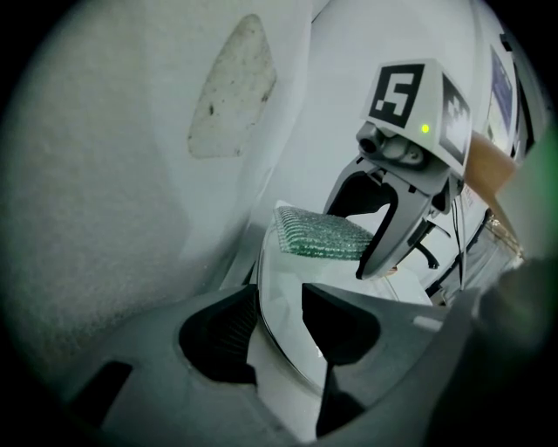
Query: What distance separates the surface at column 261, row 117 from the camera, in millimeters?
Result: 75 mm
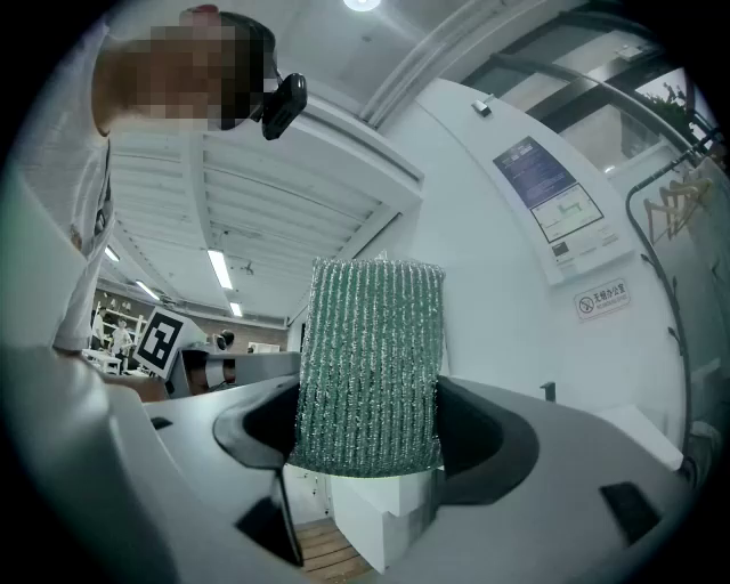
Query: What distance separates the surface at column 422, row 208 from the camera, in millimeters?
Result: 1334 mm
